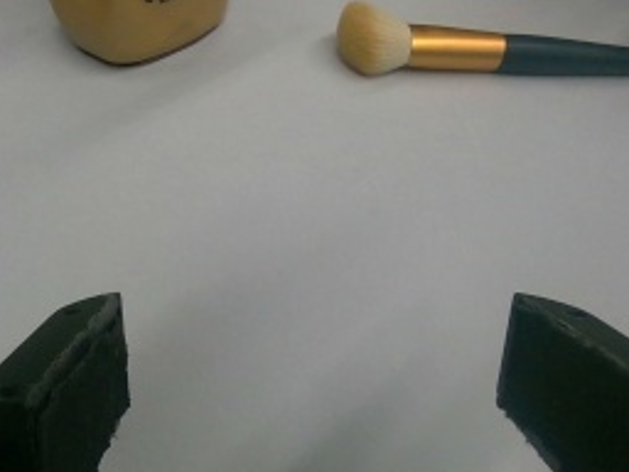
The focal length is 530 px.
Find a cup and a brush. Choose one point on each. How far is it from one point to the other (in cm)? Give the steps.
Cup: at (138, 25), depth ≈ 22.9 cm
Brush: at (497, 50), depth ≈ 24.6 cm
Difference in the image plane ≈ 16.3 cm
Depth difference = 24.6 − 22.9 = 1.7 cm
Total distance = √(difference in the image plane² + depth difference²) = √(16.3² + 1.7²) = 16.4 cm
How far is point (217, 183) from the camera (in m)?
0.21
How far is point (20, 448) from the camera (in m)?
0.07
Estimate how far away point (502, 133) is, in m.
0.24
